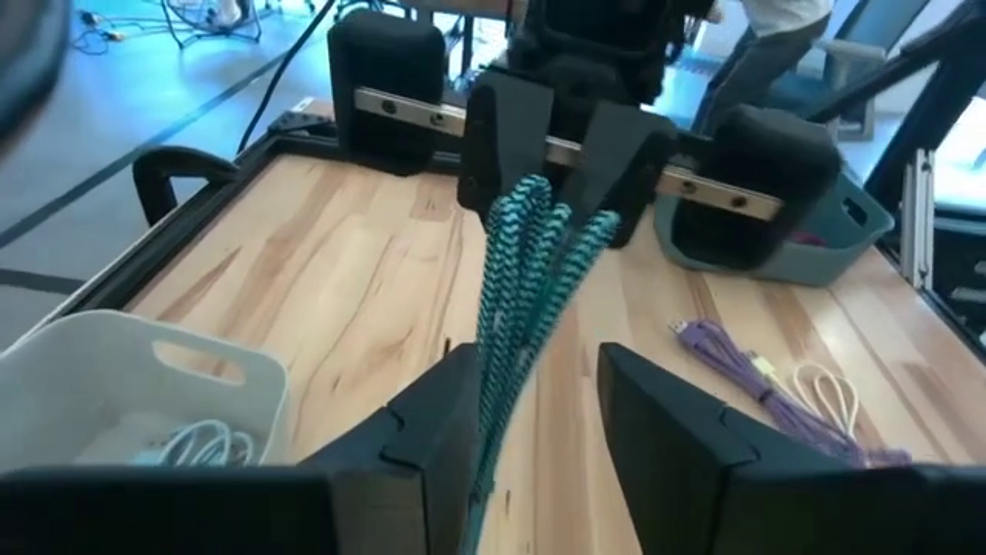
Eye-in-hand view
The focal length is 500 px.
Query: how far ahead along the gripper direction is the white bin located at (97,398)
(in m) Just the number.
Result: 0.156
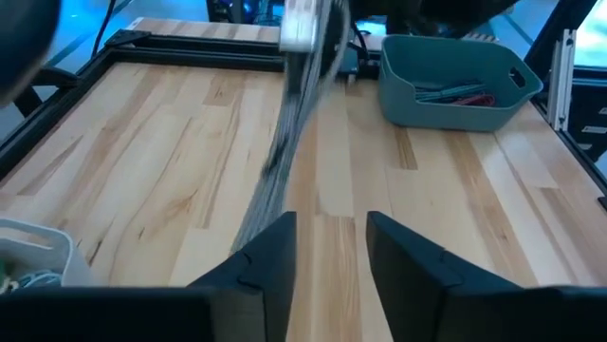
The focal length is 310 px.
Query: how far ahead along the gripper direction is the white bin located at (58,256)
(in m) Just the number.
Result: 0.110
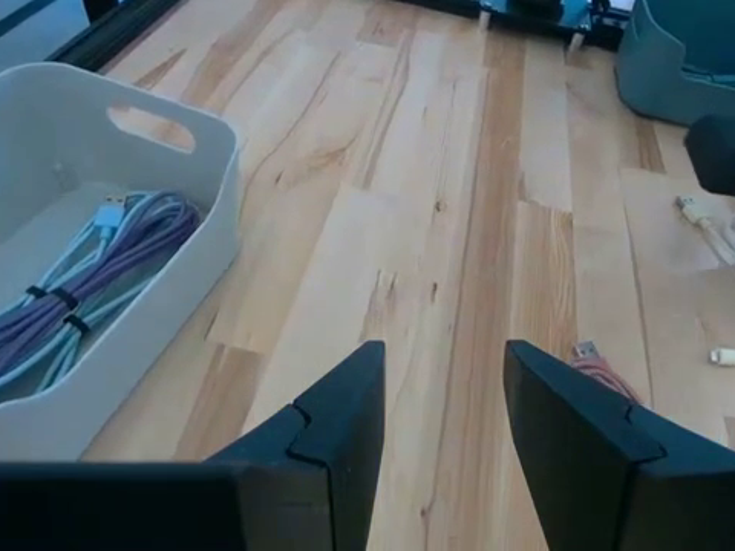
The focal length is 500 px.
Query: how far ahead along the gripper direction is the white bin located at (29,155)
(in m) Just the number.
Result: 0.204
